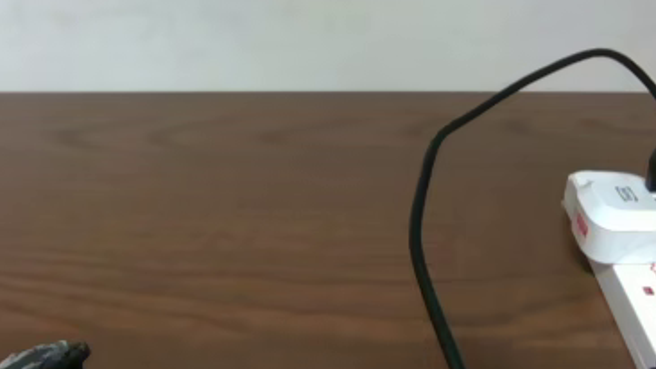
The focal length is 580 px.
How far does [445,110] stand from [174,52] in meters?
0.286

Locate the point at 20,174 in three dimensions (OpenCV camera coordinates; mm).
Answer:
(-260, -8, 506)

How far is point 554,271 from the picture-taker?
352 millimetres

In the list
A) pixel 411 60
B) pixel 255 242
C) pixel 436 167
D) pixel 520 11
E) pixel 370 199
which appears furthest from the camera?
pixel 411 60

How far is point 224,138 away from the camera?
537 millimetres

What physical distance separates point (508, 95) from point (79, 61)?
0.451 metres

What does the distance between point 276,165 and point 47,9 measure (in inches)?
12.38

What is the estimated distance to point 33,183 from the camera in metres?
0.493

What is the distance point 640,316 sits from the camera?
28.8cm

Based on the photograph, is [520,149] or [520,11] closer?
[520,149]

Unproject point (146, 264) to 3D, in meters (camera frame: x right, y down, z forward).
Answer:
(-0.119, 0.052, 0.390)

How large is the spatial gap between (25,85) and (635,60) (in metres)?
0.645

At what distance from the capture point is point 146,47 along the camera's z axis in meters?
0.615

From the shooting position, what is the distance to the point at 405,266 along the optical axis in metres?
0.368

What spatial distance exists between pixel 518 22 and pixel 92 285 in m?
0.441

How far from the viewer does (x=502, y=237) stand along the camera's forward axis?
1.266ft

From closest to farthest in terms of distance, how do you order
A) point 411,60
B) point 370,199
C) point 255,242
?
point 255,242 < point 370,199 < point 411,60

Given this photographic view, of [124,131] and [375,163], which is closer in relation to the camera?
[375,163]

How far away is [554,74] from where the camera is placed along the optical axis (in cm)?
58.0

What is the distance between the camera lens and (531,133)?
0.509m

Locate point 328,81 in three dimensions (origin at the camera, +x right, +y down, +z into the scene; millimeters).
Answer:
(2, -108, 611)

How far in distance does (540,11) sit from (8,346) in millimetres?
510

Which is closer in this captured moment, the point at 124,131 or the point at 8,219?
the point at 8,219
